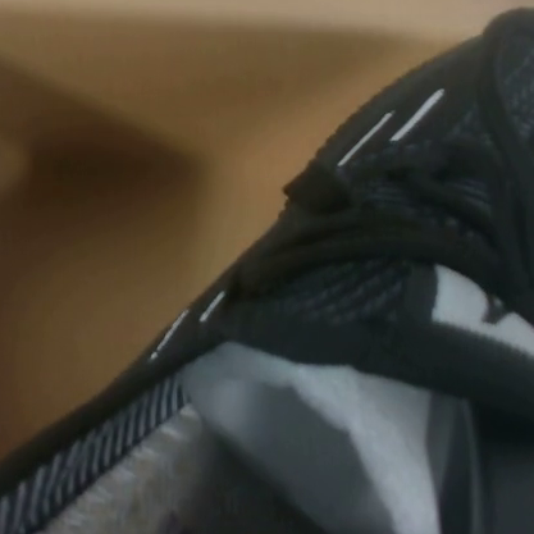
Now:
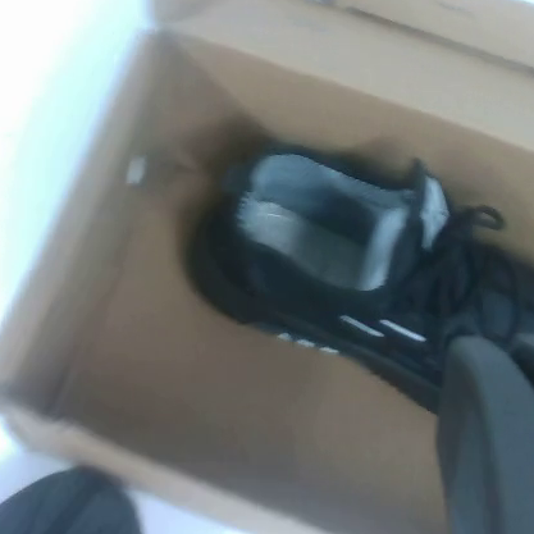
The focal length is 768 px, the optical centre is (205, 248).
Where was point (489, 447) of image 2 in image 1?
on the gripper
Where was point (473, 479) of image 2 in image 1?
on the gripper
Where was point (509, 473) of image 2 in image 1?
on the gripper
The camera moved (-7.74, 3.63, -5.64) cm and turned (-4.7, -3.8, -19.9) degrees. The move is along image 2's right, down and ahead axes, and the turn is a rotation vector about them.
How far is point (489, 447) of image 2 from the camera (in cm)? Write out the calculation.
Match in image 1: it moves with the camera, so can't triangulate
Estimated depth ≈ 9.1 cm
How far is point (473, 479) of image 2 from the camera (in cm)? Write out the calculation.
Match in image 1: it moves with the camera, so can't triangulate
Estimated depth ≈ 10.2 cm
